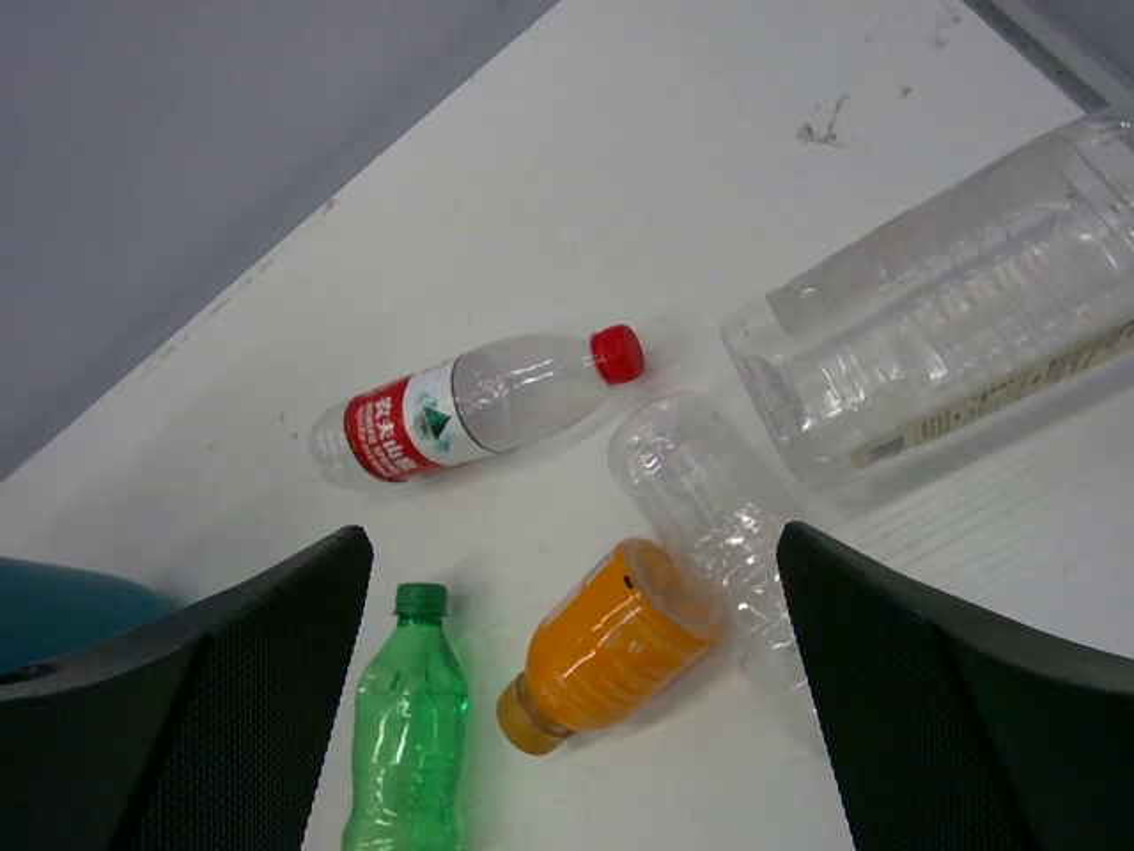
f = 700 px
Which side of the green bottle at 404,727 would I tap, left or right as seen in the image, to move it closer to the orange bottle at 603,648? Left
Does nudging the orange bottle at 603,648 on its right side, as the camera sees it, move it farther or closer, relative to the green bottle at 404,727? Closer
